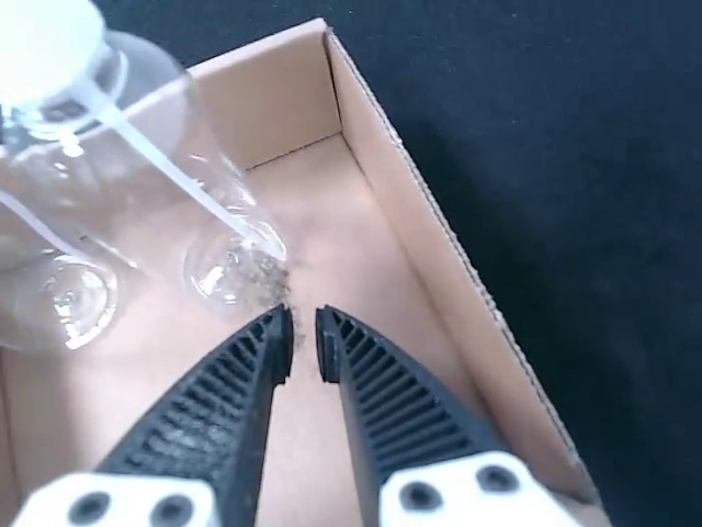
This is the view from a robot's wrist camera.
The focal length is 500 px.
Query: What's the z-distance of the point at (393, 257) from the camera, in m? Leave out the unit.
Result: 0.167
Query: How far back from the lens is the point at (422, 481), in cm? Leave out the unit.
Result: 7.6
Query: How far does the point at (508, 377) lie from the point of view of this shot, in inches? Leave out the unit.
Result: 4.6
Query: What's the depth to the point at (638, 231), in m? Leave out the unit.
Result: 0.160
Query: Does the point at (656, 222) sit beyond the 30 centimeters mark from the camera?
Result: no
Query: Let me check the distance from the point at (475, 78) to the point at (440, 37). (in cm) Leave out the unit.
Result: 2.4
